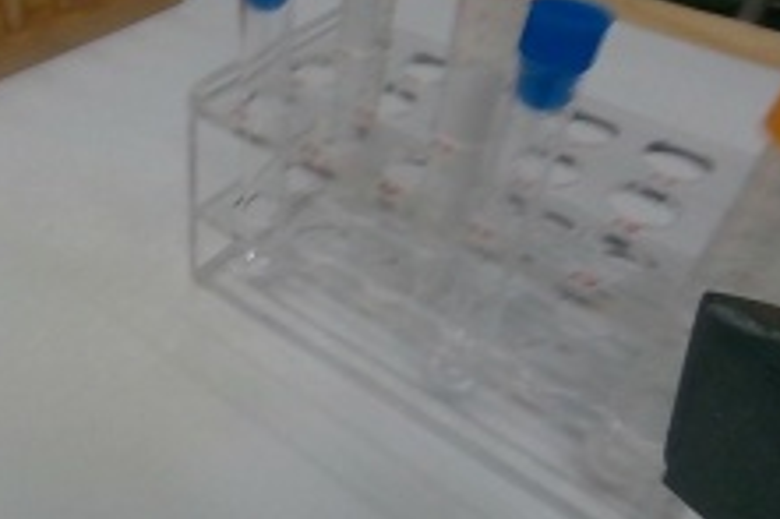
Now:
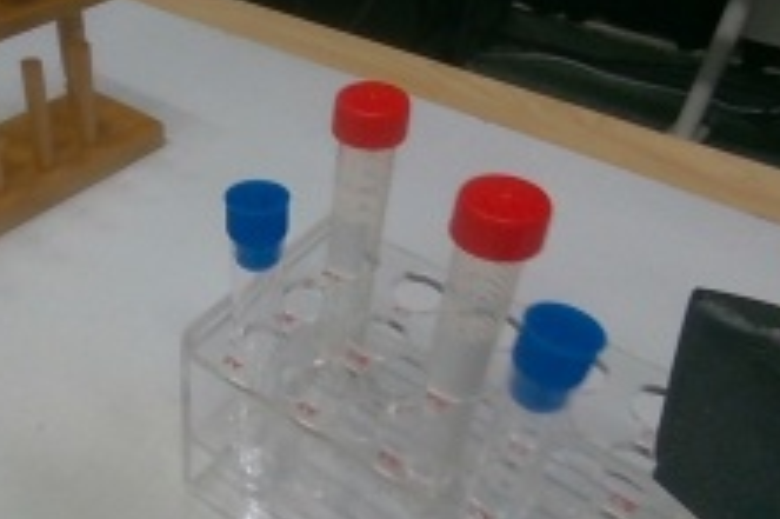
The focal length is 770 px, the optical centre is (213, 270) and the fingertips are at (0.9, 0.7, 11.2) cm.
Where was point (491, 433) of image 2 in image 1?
[497, 168]
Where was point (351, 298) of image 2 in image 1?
[362, 74]
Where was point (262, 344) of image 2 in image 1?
[271, 104]
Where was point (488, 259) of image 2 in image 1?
out of view
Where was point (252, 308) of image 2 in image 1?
[261, 75]
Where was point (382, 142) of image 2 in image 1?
out of view
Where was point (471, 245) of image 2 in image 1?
out of view
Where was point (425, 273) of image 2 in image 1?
[434, 53]
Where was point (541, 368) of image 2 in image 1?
[547, 48]
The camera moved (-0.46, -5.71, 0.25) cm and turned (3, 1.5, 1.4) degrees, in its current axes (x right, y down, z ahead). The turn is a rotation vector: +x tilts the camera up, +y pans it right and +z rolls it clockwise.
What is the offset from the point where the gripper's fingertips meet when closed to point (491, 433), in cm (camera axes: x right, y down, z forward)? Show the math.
In image 1: (497, 168)
Lens distortion: small
With the camera's turn undone = (497, 168) rotated by (-3, -1.5, -1.4) degrees = (471, 203)
Parallax in y = 203 - 433 = -230 px
Pixels from centre = 203 - 270 = -67 px
Depth = (focal length * move down - pixels from centre * move ahead) / parallax = (770 * (-5.71) - (-67) * 0.25) / (-230) = (-4396.7 - (-16.75)) / (-230) = -4379.95 / (-230) = 19.0 cm
Right of the camera = (x - centre x) * depth / focal length = (491 - 213) * 19.0 / 770 = 6.9 cm
Down from the camera = (y - centre y) * depth / focal length = (433 - 270) * 19.0 / 770 = 4.0 cm
From the fingertips = (right, down, depth) - fingertips = (6.9, 4.0, 19.0) - (0.9, 0.7, 11.2) = (6.0, 3.3, 7.8) cm
Between the fingers? no
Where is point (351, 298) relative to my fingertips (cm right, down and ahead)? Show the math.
In image 1: (362, 74)
Lens distortion: small
With the camera's turn undone = (362, 74) rotated by (-3, -1.5, -1.4) degrees = (335, 114)
Parallax in y = 114 - 298 = -184 px
Pixels from centre = 114 - 270 = -156 px
Depth = (focal length * move down - pixels from centre * move ahead) / parallax = (770 * (-5.71) - (-156) * 0.25) / (-184) = (-4396.7 - (-39)) / (-184) = -4357.7 / (-184) = 23.7 cm
Right of the camera = (x - centre x) * depth / focal length = (351 - 213) * 23.7 / 770 = 4.2 cm
Down from the camera = (y - centre y) * depth / focal length = (298 - 270) * 23.7 / 770 = 0.9 cm
From the fingertips = (right, down, depth) - fingertips = (4.2, 0.9, 23.7) - (0.9, 0.7, 11.2) = (3.3, 0.2, 12.5) cm
Between the fingers? no
